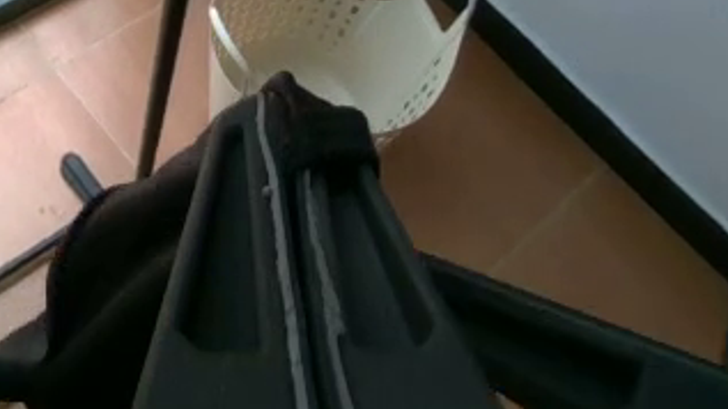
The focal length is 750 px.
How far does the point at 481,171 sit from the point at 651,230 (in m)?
0.391

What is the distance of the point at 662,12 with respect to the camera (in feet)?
4.833

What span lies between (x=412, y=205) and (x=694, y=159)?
0.579m

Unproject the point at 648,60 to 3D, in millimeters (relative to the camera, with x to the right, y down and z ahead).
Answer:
(541, -283, 1553)

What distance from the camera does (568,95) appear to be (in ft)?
5.539

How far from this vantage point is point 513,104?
5.517 feet

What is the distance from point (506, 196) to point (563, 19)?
388mm

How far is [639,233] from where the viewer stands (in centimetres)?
167.7

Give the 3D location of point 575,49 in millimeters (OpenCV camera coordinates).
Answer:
(430, -328, 1641)

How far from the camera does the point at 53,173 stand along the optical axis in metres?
1.228

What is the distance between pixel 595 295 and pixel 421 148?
44.2cm

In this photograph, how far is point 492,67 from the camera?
5.574ft

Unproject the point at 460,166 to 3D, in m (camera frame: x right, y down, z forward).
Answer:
(0.186, -0.080, 1.567)

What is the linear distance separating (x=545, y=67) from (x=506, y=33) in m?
0.112

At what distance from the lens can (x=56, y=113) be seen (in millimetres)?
1263

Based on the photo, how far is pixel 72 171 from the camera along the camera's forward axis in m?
1.230

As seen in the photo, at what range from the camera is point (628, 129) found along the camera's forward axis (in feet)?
5.500

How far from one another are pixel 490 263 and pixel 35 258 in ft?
2.784
